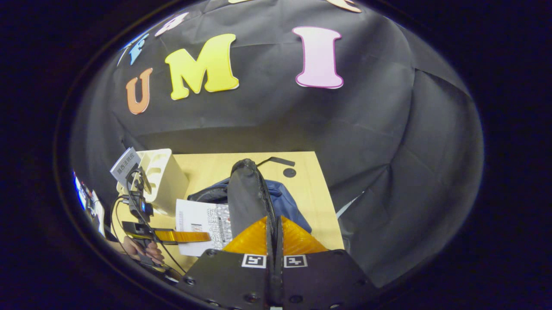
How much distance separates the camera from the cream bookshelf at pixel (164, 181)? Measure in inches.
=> 15.3 in
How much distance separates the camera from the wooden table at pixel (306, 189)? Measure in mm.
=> 525 mm
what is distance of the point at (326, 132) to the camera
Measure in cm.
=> 57.2 cm
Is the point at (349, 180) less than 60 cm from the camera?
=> No
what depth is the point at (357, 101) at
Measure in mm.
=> 429 mm
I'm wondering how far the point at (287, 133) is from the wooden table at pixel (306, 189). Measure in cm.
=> 28.5 cm
